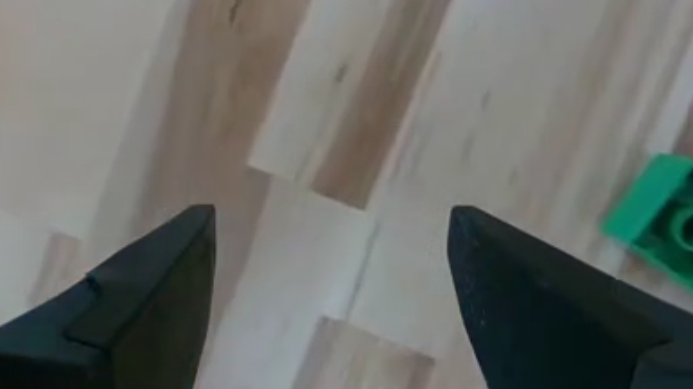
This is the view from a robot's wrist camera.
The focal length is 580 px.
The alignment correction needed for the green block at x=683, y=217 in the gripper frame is 108 mm to the right and 27 mm down.
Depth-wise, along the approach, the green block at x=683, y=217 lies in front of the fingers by 58 mm.
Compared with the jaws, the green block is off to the right.
